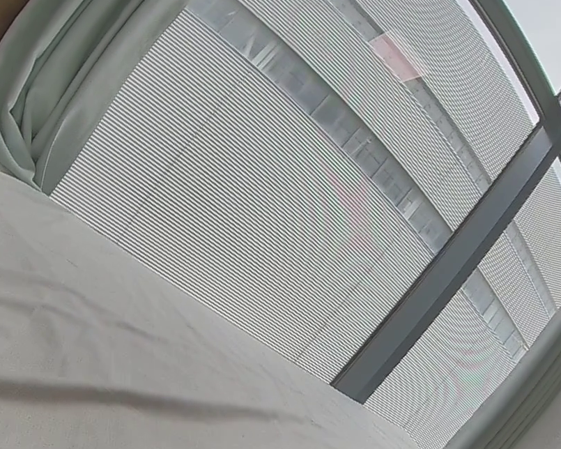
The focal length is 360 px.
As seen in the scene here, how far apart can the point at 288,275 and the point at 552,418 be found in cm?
174.2

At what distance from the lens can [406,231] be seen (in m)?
1.397

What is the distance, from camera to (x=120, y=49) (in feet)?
2.885

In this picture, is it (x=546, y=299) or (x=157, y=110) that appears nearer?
(x=157, y=110)

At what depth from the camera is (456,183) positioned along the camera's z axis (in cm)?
144.4

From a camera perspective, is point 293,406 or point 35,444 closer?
point 35,444

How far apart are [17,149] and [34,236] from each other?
0.364 meters

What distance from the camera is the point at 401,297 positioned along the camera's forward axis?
1441mm

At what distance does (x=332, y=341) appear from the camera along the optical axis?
4.443 ft

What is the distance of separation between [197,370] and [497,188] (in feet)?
4.902

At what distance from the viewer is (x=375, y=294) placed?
1393 millimetres

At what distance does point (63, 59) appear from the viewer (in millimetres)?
812

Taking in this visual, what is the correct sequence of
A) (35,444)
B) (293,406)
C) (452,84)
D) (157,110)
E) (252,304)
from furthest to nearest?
(452,84)
(252,304)
(157,110)
(293,406)
(35,444)

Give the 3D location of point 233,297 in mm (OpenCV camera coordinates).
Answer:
(-158, 238, 1191)

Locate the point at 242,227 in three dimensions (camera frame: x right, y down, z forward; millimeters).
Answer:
(-122, 8, 1173)

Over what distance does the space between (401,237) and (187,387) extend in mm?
1113

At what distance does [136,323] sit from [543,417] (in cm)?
217.7

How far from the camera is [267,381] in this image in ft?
2.540

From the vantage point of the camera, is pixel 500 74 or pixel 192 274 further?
pixel 500 74

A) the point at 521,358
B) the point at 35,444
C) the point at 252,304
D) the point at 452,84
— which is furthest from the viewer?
the point at 521,358

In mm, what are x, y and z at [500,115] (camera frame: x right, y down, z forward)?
(936, -528, 1473)

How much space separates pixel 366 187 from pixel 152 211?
28.62 inches

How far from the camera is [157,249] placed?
1.090m
